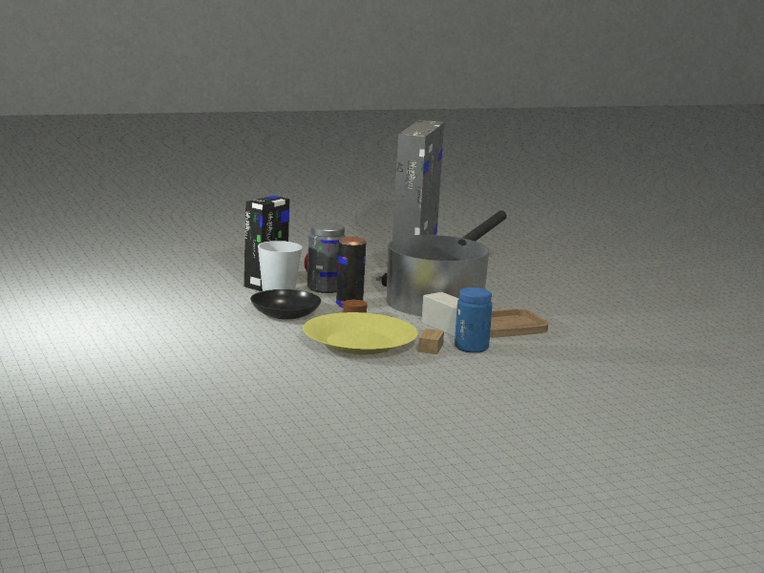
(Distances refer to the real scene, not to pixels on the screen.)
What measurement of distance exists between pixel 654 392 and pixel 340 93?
2.904m

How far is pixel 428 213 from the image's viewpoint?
2.804m

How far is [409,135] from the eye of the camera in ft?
8.819

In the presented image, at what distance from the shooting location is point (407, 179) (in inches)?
106.81

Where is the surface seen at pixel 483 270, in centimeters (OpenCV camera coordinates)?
(19.8, -3.1, 260.6)

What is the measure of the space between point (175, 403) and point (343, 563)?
0.566 metres

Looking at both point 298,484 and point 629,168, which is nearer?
point 298,484

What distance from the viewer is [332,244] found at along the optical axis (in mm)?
2666

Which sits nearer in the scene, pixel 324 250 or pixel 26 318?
pixel 26 318

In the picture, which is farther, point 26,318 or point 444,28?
point 444,28

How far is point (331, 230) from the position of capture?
2662 millimetres

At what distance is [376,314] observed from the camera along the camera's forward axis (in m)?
2.498

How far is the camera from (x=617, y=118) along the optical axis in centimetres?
510.0

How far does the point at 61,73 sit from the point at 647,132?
6.800 ft

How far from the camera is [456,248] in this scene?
272.9cm

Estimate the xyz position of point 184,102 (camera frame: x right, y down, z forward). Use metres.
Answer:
(-0.695, -0.648, 4.719)

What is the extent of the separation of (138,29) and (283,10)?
52.3cm

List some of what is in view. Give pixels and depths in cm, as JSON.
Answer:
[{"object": "jar", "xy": [324, 256], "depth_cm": 267.1}, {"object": "plate", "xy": [360, 332], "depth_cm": 245.6}]
